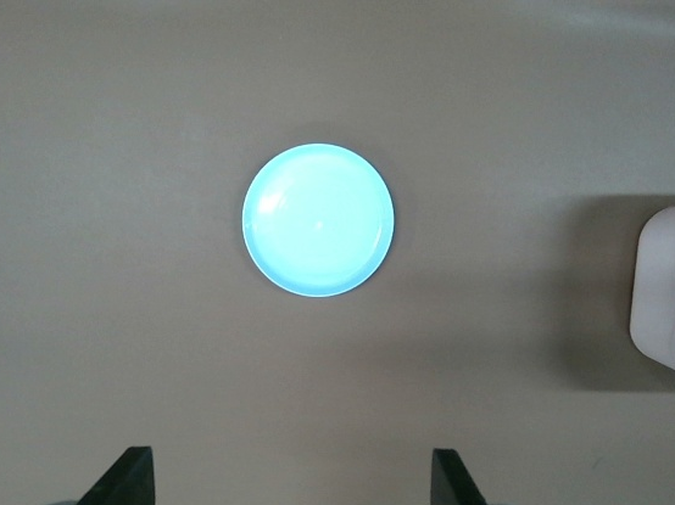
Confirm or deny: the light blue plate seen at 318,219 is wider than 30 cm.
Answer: Nope
